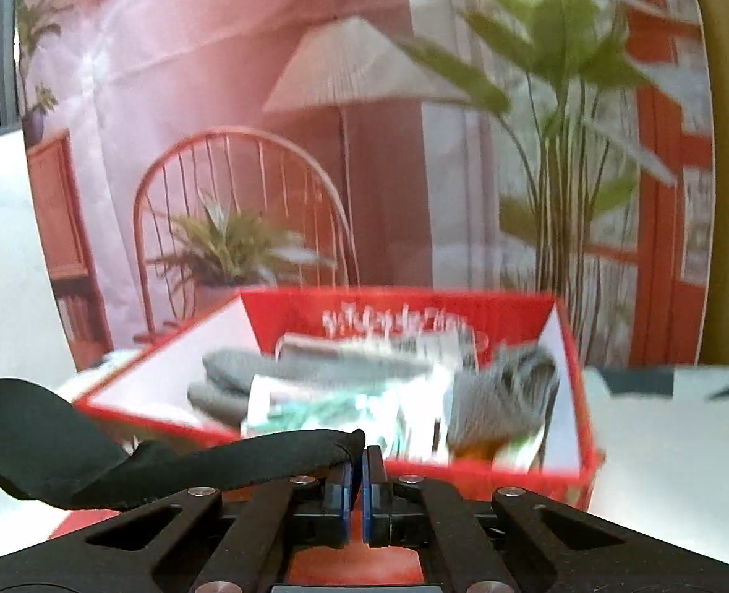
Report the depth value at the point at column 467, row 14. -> About 529 mm
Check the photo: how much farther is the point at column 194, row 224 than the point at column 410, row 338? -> About 348 mm
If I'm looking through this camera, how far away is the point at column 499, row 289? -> About 650 mm
